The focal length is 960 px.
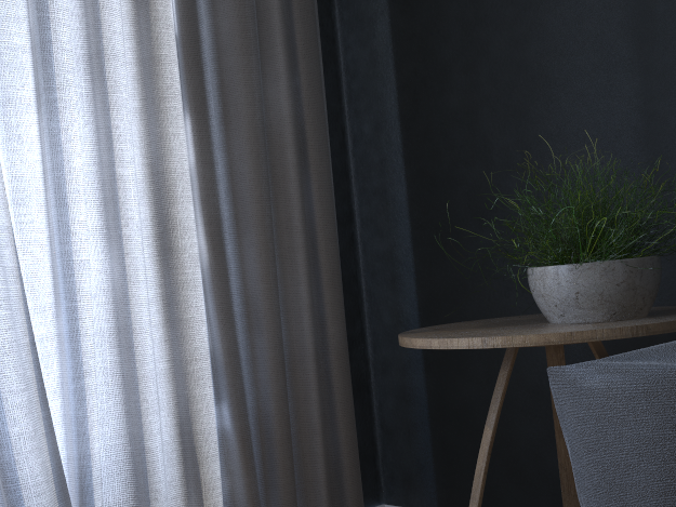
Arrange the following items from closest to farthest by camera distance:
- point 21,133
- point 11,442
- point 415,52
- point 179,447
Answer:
point 11,442 → point 21,133 → point 179,447 → point 415,52

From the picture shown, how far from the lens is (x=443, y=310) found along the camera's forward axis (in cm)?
254

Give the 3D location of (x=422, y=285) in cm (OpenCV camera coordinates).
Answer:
(22, 9, 258)

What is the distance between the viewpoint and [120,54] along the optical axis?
6.42 ft

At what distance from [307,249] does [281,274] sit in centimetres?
8

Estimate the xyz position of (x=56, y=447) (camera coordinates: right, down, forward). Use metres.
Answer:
(-0.53, 0.37, 1.78)

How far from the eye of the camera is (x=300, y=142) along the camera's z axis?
2363 mm

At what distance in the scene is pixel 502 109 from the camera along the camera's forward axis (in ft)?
7.84

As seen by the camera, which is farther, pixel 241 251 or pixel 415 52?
pixel 415 52

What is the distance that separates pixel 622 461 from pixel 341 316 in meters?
1.19

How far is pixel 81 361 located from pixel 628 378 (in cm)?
104

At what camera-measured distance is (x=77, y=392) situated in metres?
1.80

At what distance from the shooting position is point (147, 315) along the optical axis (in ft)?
6.38

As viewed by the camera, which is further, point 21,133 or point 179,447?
point 179,447

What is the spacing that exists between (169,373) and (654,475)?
1113 millimetres

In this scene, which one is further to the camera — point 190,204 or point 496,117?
point 496,117

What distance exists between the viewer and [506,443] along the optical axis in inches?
95.5

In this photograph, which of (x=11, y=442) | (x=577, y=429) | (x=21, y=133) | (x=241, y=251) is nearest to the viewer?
(x=577, y=429)

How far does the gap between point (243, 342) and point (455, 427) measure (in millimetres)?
680

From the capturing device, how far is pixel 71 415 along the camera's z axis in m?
1.81

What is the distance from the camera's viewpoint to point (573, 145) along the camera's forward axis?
7.42 feet

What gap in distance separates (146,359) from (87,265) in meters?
0.23

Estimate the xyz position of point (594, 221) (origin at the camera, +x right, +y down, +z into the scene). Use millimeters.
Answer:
(454, -57, 1744)
